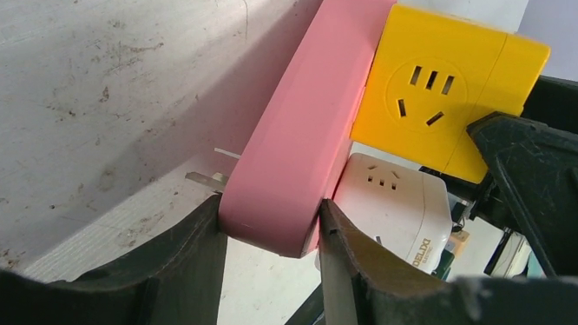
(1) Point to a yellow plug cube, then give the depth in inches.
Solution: <441, 89>, 5.7 inches
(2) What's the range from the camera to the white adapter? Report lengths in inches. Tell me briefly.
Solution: About 7.2 inches.
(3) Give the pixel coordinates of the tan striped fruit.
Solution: I don't see the tan striped fruit anywhere in the frame.
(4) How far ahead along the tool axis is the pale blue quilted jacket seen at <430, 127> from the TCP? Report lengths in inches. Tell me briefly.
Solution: I can't answer that: there isn't a pale blue quilted jacket in the photo.
